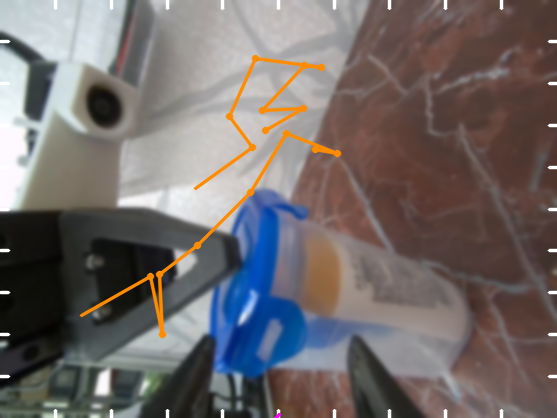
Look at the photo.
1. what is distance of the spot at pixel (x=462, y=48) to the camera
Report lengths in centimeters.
About 20.9 cm
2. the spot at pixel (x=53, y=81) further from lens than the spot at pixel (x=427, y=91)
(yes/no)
No
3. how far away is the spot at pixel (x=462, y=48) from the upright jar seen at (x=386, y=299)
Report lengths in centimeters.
About 22.4 cm
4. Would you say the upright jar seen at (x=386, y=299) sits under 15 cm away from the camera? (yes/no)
Yes
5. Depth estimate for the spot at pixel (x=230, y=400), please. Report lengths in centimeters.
About 37.8 cm
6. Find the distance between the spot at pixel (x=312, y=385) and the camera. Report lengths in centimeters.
About 26.5 cm
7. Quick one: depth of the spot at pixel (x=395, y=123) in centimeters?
About 26.1 cm
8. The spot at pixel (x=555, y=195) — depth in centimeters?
About 12.8 cm
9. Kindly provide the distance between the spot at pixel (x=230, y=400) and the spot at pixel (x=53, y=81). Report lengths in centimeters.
About 43.5 cm
